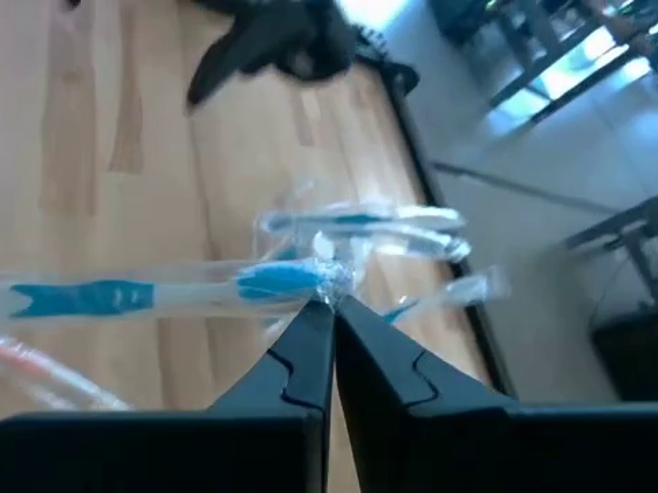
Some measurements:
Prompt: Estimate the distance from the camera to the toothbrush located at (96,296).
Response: 13.2 centimetres.

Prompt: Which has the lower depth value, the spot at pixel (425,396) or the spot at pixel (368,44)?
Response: The spot at pixel (425,396).

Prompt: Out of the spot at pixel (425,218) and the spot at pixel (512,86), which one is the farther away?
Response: The spot at pixel (512,86).

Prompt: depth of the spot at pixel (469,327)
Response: 59.3 centimetres.

